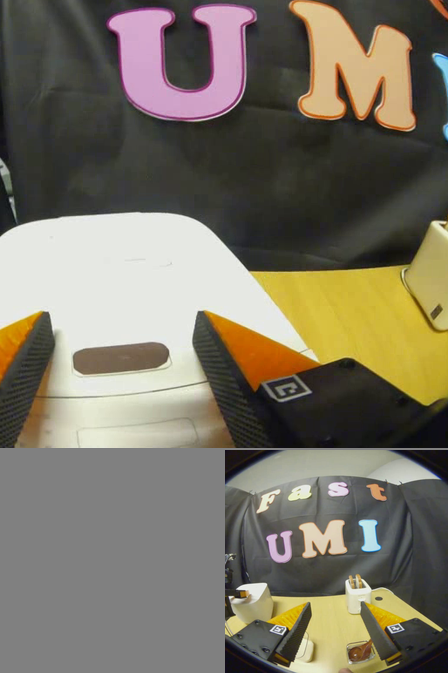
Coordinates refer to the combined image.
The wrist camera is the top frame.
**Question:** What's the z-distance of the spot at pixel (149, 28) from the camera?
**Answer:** Approximately 426 millimeters.

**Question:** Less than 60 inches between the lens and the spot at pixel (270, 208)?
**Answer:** Yes

